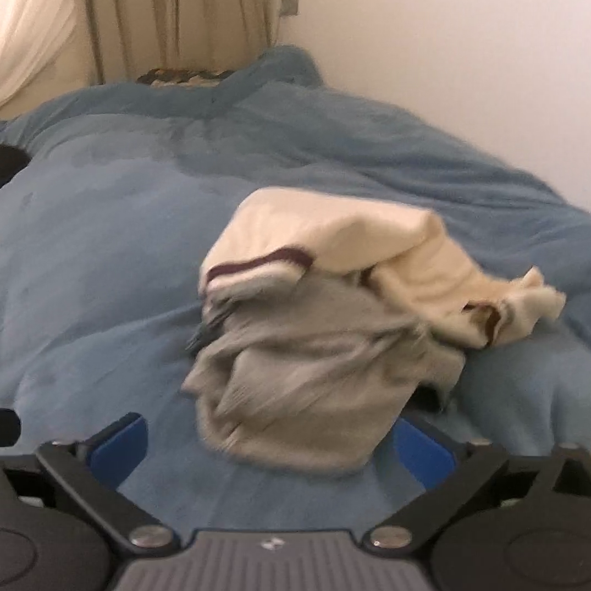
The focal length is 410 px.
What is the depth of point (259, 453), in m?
0.288
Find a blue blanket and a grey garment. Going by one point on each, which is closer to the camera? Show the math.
Blue blanket: at (49, 299), depth ≈ 44.5 cm
Grey garment: at (312, 369), depth ≈ 28.8 cm
Depths: 28.8 < 44.5
Answer: grey garment
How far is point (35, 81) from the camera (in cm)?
139.0
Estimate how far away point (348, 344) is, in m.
0.293
